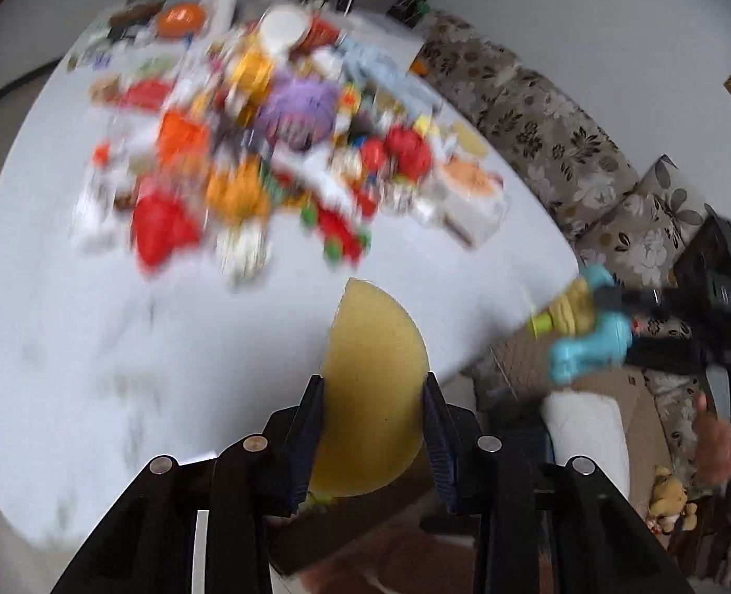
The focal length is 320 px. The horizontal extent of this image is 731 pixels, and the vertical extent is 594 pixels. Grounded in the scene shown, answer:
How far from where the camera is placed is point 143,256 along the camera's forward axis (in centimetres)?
20.1

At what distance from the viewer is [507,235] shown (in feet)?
1.32

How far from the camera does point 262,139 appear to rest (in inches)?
10.21

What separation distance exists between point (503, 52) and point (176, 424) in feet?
6.03

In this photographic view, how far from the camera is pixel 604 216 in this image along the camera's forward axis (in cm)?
106.5

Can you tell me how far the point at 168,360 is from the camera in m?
0.19

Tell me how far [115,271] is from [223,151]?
147 mm

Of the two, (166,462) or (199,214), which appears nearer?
(166,462)

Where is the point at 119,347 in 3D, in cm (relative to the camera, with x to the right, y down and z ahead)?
(-18.0, 3.5, 18.1)

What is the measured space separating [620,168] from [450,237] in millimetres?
1231

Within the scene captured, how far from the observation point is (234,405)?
198 mm

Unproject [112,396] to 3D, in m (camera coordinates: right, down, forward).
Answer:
(-0.177, 0.068, 0.164)

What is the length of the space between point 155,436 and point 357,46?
1.344 ft

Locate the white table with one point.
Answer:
(85, 334)

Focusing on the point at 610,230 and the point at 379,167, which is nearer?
the point at 379,167

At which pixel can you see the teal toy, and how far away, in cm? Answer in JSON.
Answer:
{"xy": [588, 344], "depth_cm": 14.8}

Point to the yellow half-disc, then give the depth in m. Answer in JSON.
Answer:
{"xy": [372, 381], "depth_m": 0.105}

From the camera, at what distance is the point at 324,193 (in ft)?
0.86

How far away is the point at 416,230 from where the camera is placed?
0.34m

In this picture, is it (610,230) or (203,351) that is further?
(610,230)
